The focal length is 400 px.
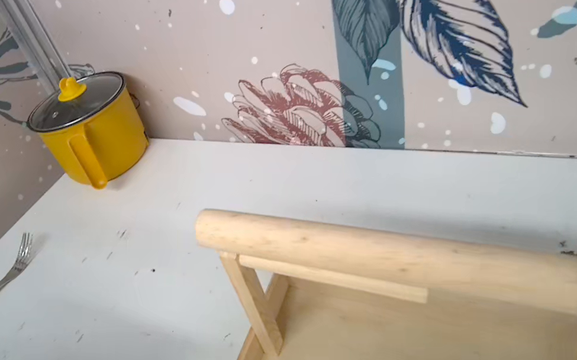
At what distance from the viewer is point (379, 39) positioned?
1.744ft

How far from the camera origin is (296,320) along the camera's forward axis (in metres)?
0.416

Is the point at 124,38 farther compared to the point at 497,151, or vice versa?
the point at 124,38

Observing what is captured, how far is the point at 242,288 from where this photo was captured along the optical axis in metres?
0.319

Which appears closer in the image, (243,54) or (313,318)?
(313,318)

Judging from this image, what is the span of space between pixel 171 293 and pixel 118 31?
0.433m

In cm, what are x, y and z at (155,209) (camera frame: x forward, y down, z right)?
(59.1, 4.2, -20.4)

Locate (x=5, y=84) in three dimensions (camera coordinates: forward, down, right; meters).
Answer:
(0.668, -0.161, -0.510)

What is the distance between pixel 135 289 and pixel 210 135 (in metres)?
0.321

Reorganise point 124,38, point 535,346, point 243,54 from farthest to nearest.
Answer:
point 124,38 → point 243,54 → point 535,346

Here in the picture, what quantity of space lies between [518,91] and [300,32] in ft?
0.919

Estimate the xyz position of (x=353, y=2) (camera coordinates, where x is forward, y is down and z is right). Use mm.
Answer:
(514, -208, 79)

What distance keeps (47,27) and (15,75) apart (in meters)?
0.102

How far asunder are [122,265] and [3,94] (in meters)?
0.408

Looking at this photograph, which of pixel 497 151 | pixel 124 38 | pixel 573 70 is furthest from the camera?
pixel 124 38

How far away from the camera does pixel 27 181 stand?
71.9cm

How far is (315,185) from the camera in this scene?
560 millimetres

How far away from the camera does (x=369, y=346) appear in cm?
38.4

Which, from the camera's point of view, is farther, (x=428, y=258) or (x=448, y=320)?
(x=448, y=320)

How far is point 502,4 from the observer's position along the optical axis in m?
0.467

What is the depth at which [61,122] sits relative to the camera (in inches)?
23.27

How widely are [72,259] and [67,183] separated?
0.647ft

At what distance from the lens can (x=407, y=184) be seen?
529 millimetres
